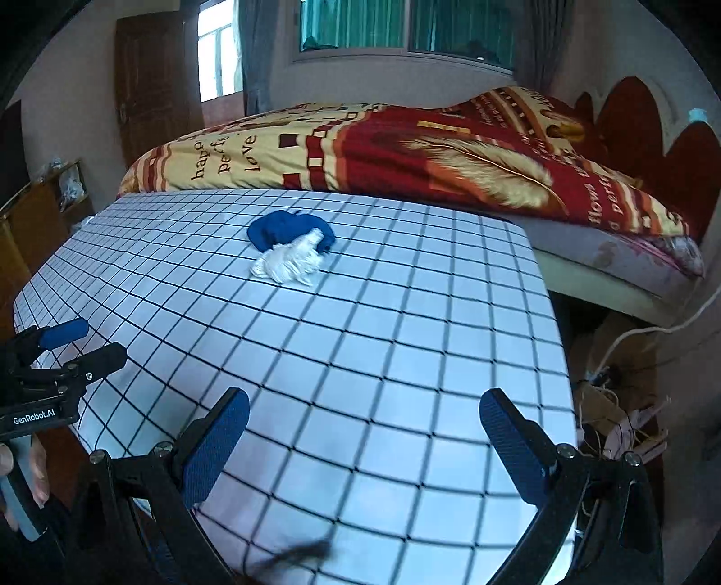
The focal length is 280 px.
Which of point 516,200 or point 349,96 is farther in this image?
point 349,96

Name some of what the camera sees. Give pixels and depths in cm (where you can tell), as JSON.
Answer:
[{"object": "wooden cabinet", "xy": [41, 212]}, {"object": "white cable", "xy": [652, 329]}, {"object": "white wad", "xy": [291, 261], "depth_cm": 27.6}]

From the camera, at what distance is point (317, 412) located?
0.20 meters

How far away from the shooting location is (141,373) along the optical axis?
208 mm

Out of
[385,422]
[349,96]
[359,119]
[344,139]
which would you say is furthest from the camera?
[349,96]

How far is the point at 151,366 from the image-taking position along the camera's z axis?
0.707 feet

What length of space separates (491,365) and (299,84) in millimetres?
2210

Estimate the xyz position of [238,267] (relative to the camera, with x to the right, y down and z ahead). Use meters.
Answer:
(-0.160, -0.056, 0.327)

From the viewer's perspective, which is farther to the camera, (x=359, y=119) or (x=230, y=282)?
(x=359, y=119)

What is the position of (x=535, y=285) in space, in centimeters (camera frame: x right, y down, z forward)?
(21.7, -3.2, 29.9)

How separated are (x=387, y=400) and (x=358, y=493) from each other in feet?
0.25

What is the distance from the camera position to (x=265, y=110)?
158.5 centimetres

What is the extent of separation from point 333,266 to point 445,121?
0.74m

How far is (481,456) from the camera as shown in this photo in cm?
16.5

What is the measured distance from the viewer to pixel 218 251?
357 mm

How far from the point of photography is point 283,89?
5.004ft

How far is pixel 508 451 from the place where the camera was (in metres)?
0.08

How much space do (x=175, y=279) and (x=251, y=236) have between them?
0.12 metres
